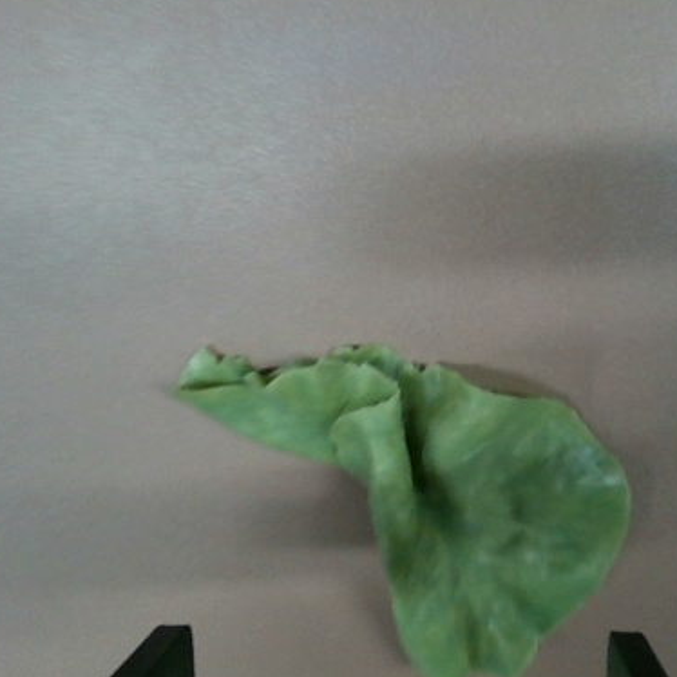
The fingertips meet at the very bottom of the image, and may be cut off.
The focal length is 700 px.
Tell me the distance from the viewpoint to the lettuce at x=498, y=500. (in inches) Reply in plain English. -> I'd estimate 8.8 inches.
Distance and direction, both horizontal and vertical, from the gripper's aim to the lettuce at x=498, y=500? (in inches) Reply in plain English. -> Shift 1.1 inches to the right and 1.0 inches up.
